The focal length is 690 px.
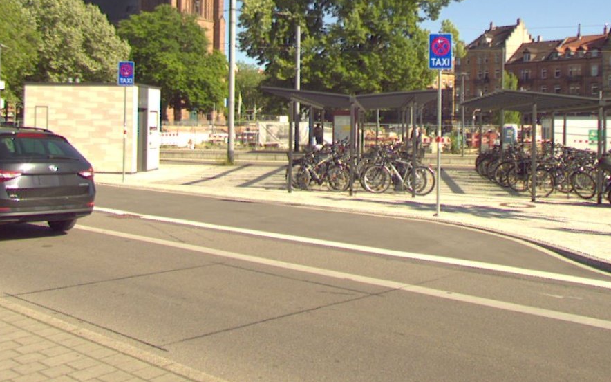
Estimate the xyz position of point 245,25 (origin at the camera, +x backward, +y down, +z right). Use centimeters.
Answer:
(-6344, -1496, -570)

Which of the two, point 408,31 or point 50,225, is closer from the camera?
point 50,225

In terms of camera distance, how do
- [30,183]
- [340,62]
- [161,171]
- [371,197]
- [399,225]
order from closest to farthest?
[30,183] → [399,225] → [371,197] → [161,171] → [340,62]

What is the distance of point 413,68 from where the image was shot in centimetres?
5846

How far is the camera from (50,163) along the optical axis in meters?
9.00

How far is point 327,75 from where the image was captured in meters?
57.5

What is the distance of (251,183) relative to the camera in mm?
20963

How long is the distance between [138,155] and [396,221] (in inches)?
545

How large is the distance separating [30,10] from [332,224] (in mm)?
70058

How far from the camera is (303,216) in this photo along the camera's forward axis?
1234cm

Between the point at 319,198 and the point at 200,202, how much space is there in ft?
9.70

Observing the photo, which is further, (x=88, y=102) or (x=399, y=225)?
(x=88, y=102)

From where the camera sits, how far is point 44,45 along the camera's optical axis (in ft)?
226

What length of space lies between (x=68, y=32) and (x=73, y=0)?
18.2ft

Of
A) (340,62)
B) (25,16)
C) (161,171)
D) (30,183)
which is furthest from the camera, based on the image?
(25,16)

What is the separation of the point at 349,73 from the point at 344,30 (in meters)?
4.14

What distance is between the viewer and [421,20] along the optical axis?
6034 cm

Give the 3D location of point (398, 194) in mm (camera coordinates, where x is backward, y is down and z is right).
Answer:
(-17671, 77, 2359)

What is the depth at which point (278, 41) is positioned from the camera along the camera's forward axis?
62981 millimetres

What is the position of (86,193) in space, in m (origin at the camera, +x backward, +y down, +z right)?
(-9.24, 0.03, -2.92)

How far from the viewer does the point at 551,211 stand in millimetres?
14730

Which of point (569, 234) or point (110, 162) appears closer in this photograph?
point (569, 234)

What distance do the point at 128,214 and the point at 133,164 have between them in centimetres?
978
